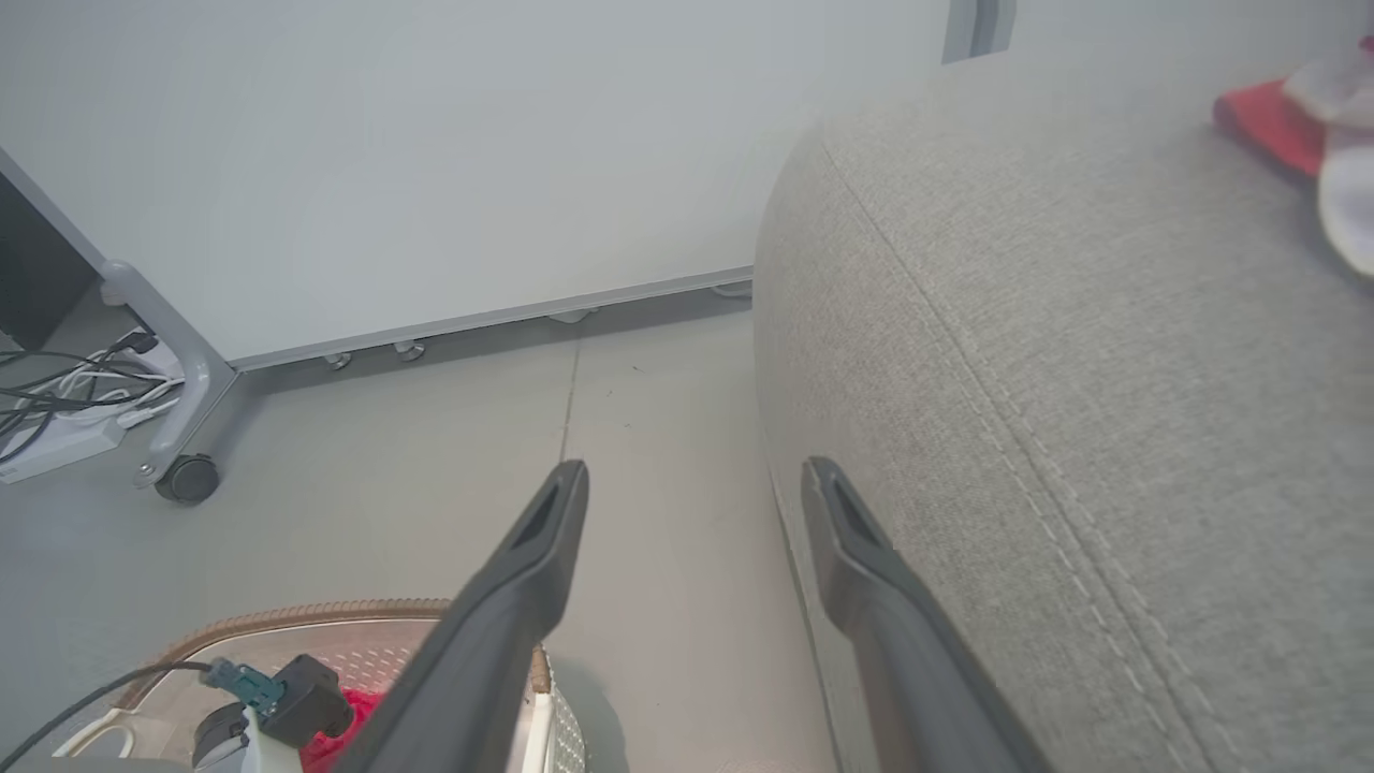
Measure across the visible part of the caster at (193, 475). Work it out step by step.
Real size ≈ 6.4 cm
Edge pixels: (173, 500), (209, 457)
Apparent size = √((209 − 173)² + (500 − 457)²) = 56 px
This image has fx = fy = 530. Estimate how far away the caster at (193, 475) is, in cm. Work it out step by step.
Depth = focal length × real size / apparent size = 530 × 6.4 / 56 = 60.6 cm
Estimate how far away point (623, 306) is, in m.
0.816
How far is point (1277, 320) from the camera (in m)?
0.117
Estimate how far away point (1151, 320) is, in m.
0.131
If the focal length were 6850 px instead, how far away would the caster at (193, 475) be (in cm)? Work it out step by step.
Depth = focal length × real size / apparent size = 6850 × 6.4 / 56 = 782.9 cm
